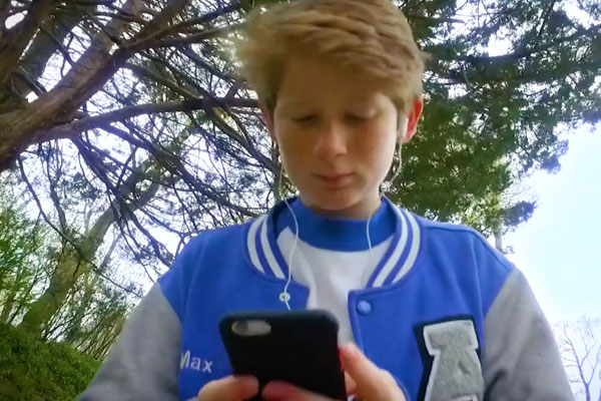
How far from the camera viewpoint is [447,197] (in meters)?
2.35

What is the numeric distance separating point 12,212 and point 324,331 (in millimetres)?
4230

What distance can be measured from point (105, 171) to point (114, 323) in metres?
2.76

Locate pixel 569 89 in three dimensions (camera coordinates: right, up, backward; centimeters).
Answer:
(93, 38, -247)

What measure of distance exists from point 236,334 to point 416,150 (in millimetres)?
1820

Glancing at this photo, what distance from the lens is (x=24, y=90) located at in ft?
9.81

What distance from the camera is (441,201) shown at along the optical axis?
91.5 inches

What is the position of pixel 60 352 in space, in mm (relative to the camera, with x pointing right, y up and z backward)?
(-1897, -1200, -5668)

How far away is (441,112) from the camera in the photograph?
2.22m

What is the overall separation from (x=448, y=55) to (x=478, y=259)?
1.55 meters

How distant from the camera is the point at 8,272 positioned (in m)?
4.54

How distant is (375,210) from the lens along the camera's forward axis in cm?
80

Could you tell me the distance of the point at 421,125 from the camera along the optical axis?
221 cm

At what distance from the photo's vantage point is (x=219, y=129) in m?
2.81

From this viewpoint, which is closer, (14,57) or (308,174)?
(308,174)

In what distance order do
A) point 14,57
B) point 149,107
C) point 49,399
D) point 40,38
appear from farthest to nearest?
point 49,399 > point 40,38 > point 149,107 > point 14,57

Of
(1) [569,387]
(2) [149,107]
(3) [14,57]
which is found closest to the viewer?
(1) [569,387]

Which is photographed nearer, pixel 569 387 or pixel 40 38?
pixel 569 387

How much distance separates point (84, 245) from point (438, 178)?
202 centimetres

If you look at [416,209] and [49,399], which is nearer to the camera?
[416,209]

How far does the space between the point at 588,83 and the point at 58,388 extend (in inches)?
161

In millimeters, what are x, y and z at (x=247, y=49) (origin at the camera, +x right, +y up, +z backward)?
(-60, 172, -819)

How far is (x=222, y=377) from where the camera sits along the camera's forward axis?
71cm
